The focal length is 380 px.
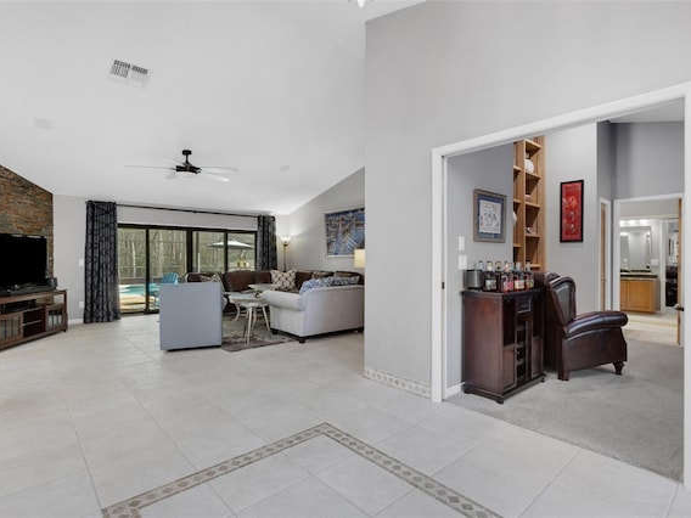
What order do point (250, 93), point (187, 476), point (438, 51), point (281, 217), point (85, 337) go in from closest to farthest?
point (187, 476) < point (438, 51) < point (250, 93) < point (85, 337) < point (281, 217)

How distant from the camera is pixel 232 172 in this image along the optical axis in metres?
5.30

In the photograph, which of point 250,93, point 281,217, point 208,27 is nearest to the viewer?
point 208,27

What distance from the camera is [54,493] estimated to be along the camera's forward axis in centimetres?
194

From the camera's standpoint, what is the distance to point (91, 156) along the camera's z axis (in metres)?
5.67

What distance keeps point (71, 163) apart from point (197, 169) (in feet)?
7.24

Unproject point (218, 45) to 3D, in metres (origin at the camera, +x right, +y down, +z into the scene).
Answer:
(-1.28, -2.16, 3.88)

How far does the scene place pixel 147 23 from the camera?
3.49 m

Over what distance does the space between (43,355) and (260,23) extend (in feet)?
15.1

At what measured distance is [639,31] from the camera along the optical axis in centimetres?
208

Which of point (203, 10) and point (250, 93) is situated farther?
point (250, 93)

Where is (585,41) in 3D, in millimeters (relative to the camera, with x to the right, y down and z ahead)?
(1435, -1296, 2280)

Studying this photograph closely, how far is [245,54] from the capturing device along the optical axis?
13.4ft

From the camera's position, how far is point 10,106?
4.38m

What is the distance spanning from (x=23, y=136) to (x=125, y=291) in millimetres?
3585

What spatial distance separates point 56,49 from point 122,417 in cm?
344

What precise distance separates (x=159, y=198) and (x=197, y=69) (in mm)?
4056

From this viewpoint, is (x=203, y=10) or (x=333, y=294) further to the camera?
(x=333, y=294)

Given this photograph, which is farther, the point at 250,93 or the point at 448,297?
the point at 250,93

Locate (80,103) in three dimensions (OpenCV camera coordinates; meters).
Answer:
(-3.05, -1.79, 4.45)

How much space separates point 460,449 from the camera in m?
2.31

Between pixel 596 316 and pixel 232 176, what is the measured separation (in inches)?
230

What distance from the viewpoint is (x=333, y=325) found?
5.54 meters
